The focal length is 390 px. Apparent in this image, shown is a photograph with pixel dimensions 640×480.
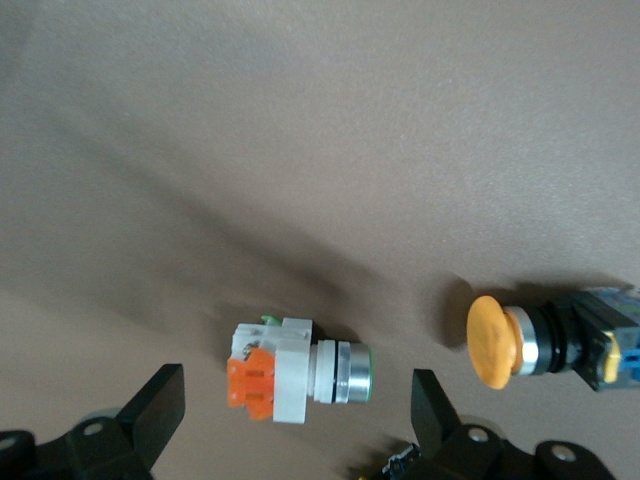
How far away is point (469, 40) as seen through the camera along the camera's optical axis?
5.70 inches

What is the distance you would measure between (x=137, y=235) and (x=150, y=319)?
0.139 ft

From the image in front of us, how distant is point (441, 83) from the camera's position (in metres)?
0.150

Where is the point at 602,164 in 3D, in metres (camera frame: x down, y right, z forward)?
(-0.033, 0.115, 0.158)

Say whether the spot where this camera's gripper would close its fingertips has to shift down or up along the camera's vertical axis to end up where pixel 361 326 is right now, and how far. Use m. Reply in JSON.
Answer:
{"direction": "up", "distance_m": 0.023}

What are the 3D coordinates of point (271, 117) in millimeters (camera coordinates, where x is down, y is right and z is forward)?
(-51, -21, 156)

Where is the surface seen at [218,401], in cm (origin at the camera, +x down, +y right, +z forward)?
(8.2, -5.4, 20.0)

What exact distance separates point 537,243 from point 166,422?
166 mm

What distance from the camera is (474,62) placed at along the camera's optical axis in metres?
0.147

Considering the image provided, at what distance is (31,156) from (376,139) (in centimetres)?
14.7

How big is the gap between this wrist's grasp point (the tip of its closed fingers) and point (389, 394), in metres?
0.056

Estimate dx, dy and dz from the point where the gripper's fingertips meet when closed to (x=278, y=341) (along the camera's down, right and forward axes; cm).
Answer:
(-2.1, -0.9, 0.2)

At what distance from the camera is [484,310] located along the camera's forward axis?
0.163 meters

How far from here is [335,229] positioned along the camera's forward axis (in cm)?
17.0

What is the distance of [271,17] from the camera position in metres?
0.145

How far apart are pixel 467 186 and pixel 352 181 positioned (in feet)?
0.159

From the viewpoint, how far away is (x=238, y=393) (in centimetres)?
16.1

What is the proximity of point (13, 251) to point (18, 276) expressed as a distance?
0.49 inches

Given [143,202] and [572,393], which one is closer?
[143,202]

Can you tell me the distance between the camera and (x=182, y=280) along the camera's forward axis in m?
0.180

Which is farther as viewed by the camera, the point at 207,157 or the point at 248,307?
the point at 248,307

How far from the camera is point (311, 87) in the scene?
15.2 centimetres

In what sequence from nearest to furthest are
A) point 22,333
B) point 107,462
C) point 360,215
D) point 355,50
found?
point 107,462 < point 355,50 < point 360,215 < point 22,333

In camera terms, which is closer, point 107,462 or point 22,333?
point 107,462

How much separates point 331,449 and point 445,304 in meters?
0.102

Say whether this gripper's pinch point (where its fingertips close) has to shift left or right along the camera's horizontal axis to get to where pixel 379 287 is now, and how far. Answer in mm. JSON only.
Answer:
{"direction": "right", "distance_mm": 36}

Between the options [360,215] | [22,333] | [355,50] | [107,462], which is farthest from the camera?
[22,333]
